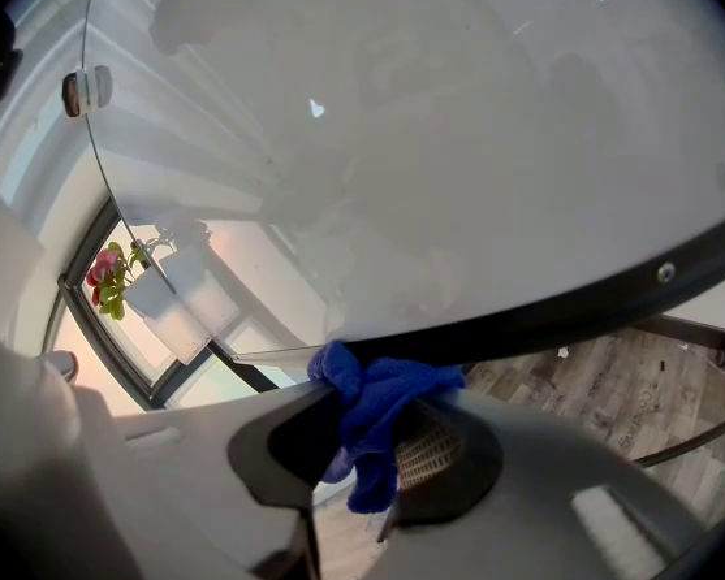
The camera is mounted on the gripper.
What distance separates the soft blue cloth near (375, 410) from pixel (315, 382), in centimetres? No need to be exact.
Best guess: 3 centimetres.

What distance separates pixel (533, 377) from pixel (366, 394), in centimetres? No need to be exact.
Best guess: 99 centimetres.

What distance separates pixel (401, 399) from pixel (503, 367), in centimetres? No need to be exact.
Best guess: 99 centimetres.

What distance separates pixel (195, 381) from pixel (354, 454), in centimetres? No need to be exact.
Best guess: 113 centimetres.

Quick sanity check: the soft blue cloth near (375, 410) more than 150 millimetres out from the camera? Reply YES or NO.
NO

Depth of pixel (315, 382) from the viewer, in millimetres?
Depth: 94 millimetres.

